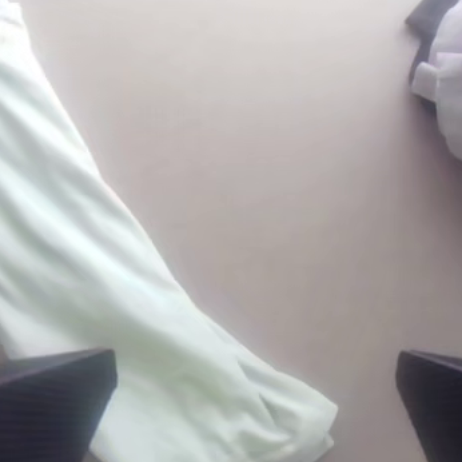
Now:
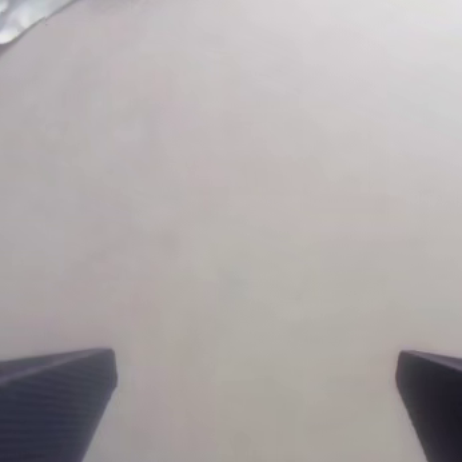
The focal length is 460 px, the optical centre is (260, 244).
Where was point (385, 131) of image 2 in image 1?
[187, 212]
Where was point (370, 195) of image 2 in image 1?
[186, 252]
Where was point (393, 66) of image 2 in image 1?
[184, 170]
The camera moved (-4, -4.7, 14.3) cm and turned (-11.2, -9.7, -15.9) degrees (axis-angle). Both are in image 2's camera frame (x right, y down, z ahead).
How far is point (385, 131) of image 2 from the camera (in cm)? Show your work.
Match in image 1: (187, 212)
Lens distortion: too large to triangulate
Depth by eye: about 21.5 cm
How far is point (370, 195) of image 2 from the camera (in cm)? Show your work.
Match in image 1: (186, 252)
Lens distortion: small
With the camera's turn undone = (186, 252) rotated by (11.2, 9.7, 15.9) degrees = (276, 153)
Parallax in x = 276 - 370 = -94 px
Pixels from centre = 276 - 260 = 16 px
Depth = (focal length * move right - pixels from centre * move ahead) / parallax = (460 * (-4) - 16 * 14.3) / (-94) = (-1840 - 228.8) / (-94) = -2068.8 / (-94) = 22.0 cm
